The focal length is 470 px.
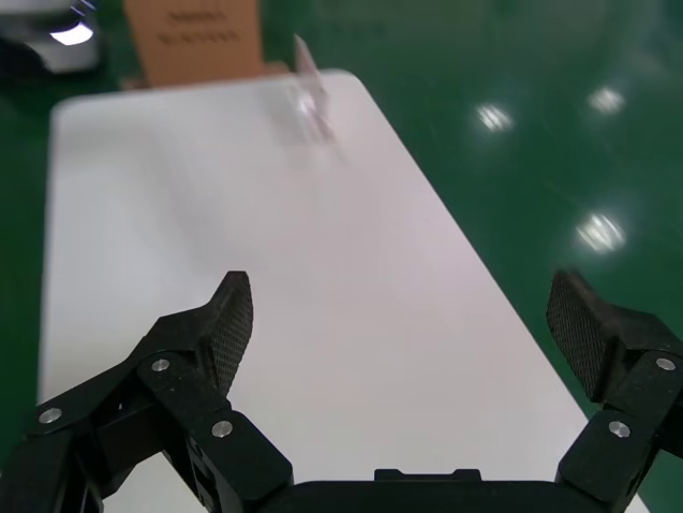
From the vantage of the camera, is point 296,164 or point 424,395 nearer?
point 424,395

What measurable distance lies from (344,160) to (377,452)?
0.457 meters

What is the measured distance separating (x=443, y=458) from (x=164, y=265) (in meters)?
0.432

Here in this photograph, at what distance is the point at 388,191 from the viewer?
0.724 meters

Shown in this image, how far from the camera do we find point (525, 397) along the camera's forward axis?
20.91 inches

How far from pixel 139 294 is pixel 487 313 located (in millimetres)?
451

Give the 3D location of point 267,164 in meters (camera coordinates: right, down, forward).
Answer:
(-0.117, -0.147, 0.763)

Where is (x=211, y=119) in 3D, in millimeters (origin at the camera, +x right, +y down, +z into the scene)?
(-224, -239, 835)

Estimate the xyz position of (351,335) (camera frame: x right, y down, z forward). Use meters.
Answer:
(0.013, 0.098, 0.580)

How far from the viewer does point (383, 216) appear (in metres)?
0.695

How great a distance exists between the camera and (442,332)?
58.1cm

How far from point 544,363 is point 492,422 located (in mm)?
106

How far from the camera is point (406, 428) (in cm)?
51.0

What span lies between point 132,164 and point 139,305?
274 millimetres

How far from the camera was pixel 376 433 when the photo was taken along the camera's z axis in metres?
0.506

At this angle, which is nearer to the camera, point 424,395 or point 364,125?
point 424,395

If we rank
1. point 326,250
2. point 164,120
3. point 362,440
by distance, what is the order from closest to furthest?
1. point 362,440
2. point 326,250
3. point 164,120

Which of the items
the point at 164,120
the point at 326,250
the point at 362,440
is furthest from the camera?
the point at 164,120

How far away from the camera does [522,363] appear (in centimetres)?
55.7

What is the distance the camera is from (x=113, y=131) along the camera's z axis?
0.823m

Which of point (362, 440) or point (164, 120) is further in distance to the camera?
point (164, 120)

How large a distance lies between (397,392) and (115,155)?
0.595 m

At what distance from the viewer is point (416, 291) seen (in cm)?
61.5
